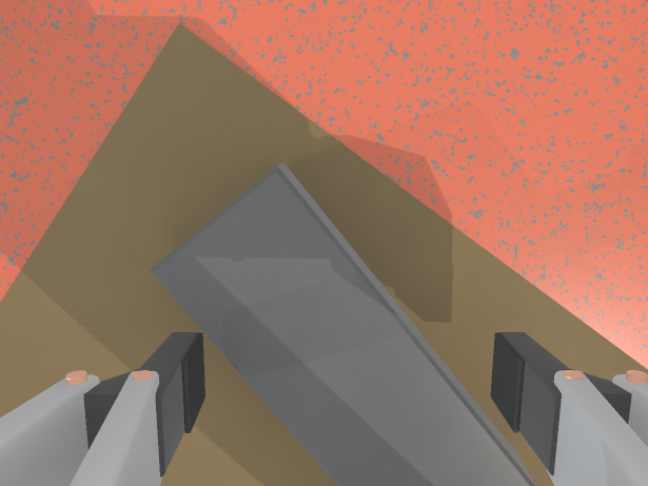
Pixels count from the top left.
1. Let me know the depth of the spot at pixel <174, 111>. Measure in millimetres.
Roughly 184 millimetres from the viewpoint.
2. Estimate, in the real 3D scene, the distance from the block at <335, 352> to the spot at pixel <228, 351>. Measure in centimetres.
My estimate is 3.3 centimetres.
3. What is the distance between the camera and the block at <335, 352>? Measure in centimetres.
17.0 centimetres from the camera.
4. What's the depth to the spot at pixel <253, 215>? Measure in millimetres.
Maybe 163 millimetres.
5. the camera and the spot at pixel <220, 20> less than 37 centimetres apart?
yes
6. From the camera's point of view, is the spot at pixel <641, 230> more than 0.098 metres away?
yes
